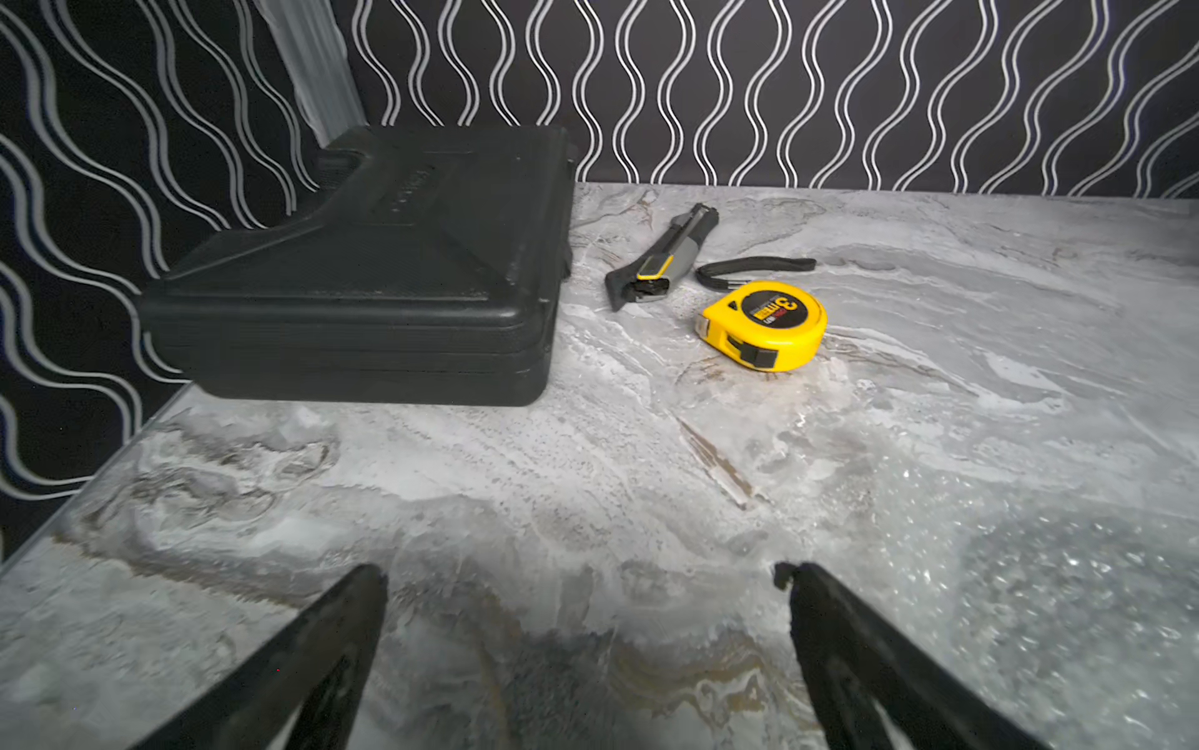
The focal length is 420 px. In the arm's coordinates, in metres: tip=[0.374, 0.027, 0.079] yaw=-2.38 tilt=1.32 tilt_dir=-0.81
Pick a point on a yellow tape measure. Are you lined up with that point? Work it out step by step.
Yellow tape measure: at (768, 324)
Going straight down, the gripper lands at: (593, 686)
Offset right in the image ≈ 0.096 m
Offset up in the image ≈ 0.146 m
Image right, in the arm's axes = (cos(yaw), sin(yaw)) = (cos(-2.38), sin(-2.38)) = (-0.724, -0.690)
Image up, in the arm's axes = (-sin(yaw), cos(yaw)) = (0.690, -0.724)
Move = offset right * image right + offset up * image up = 0.096 * (-0.724, -0.690) + 0.146 * (0.690, -0.724) = (0.031, -0.172) m
Target = tip + move = (0.374, 0.027) + (0.031, -0.172) = (0.405, -0.145) m
Length of the move = sqrt(0.031^2 + (-0.172)^2) = 0.175 m
Lined up (within 0.02 m)? 0.175 >= 0.02, so no
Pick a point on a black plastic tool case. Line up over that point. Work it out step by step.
Black plastic tool case: at (393, 298)
Going straight down, the gripper lands at: (593, 686)
Offset right in the image ≈ -0.092 m
Offset up in the image ≈ 0.127 m
Image right, in the arm's axes = (cos(yaw), sin(yaw)) = (cos(-2.38), sin(-2.38)) = (-0.724, -0.690)
Image up, in the arm's axes = (-sin(yaw), cos(yaw)) = (0.690, -0.724)
Move = offset right * image right + offset up * image up = -0.092 * (-0.724, -0.690) + 0.127 * (0.690, -0.724) = (0.154, -0.028) m
Target = tip + move = (0.374, 0.027) + (0.154, -0.028) = (0.528, -0.001) m
Length of the move = sqrt(0.154^2 + (-0.028)^2) = 0.157 m
Lined up before moving (within 0.02 m)? 0.157 >= 0.02, so no
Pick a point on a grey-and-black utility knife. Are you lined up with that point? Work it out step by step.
Grey-and-black utility knife: at (643, 282)
Going straight down, the gripper lands at: (593, 686)
Offset right in the image ≈ 0.034 m
Offset up in the image ≈ 0.201 m
Image right, in the arm's axes = (cos(yaw), sin(yaw)) = (cos(-2.38), sin(-2.38)) = (-0.724, -0.690)
Image up, in the arm's axes = (-sin(yaw), cos(yaw)) = (0.690, -0.724)
Move = offset right * image right + offset up * image up = 0.034 * (-0.724, -0.690) + 0.201 * (0.690, -0.724) = (0.114, -0.169) m
Target = tip + move = (0.374, 0.027) + (0.114, -0.169) = (0.488, -0.142) m
Length of the move = sqrt(0.114^2 + (-0.169)^2) = 0.204 m
Lined up (within 0.02 m)? 0.204 >= 0.02, so no
